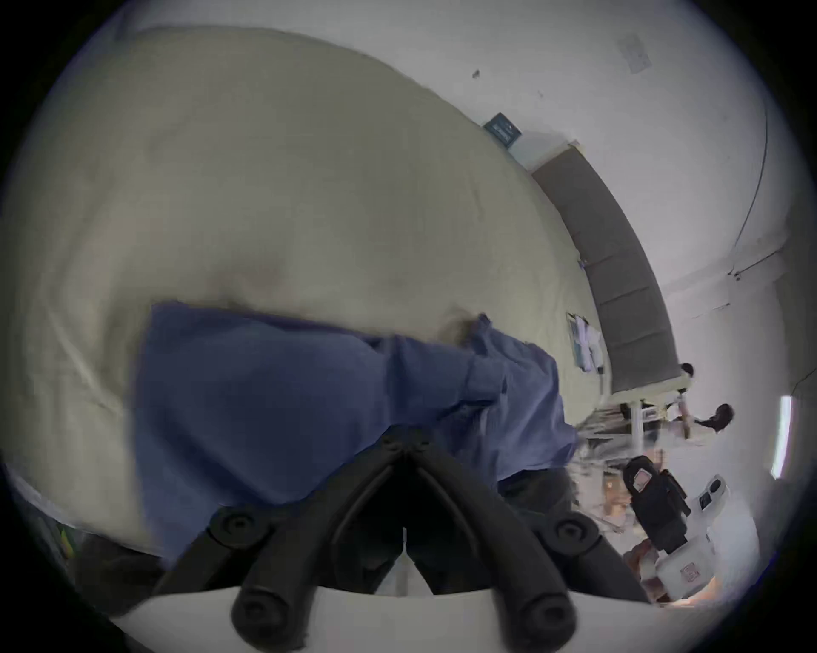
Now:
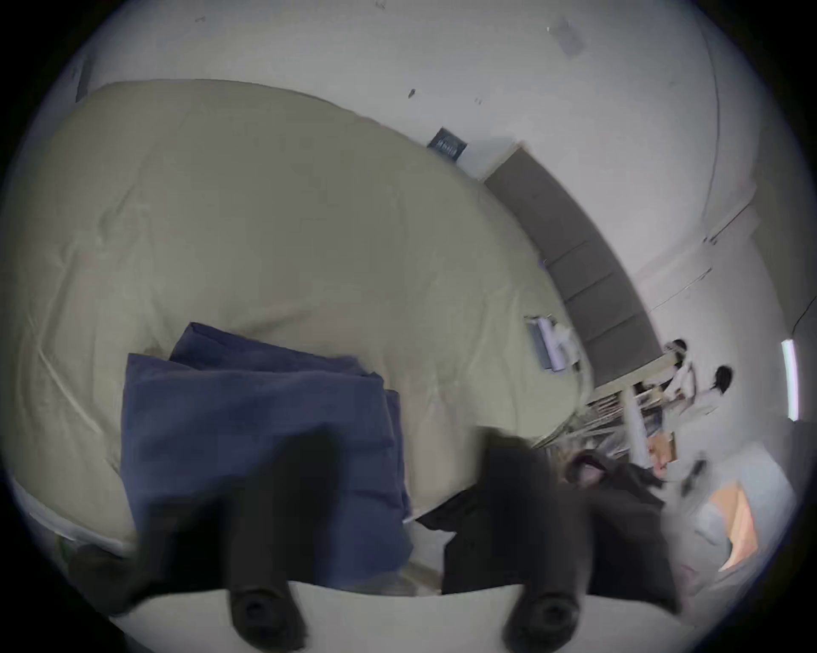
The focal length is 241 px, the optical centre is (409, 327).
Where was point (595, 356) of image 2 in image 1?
[615, 363]
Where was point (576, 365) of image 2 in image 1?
[600, 368]
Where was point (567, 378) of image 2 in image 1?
[592, 379]
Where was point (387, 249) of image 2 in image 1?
[470, 225]
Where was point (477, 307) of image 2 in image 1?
[536, 298]
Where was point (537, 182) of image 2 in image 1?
[586, 184]
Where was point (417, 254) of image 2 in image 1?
[492, 235]
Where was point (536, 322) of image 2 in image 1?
[574, 320]
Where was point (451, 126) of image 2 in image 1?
[508, 113]
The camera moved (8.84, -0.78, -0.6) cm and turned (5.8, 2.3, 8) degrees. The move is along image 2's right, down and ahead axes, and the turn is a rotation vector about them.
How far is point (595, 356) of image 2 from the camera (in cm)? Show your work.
Same point in image 1: (615, 363)
Lens distortion: too large to triangulate
Estimated depth ≈ 64.4 cm
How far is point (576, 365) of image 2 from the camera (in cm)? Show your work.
Same point in image 1: (600, 368)
Lens distortion: too large to triangulate
Estimated depth ≈ 63.5 cm
